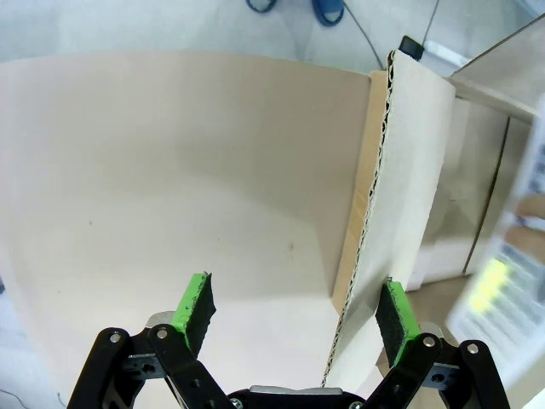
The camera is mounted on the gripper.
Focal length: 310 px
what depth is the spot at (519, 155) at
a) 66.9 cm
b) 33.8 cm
b

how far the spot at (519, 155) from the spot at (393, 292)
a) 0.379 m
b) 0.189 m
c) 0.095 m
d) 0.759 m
a

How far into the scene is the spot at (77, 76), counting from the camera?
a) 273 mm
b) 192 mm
b

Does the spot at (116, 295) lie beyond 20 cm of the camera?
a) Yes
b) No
a

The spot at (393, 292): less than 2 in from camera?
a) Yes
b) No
b

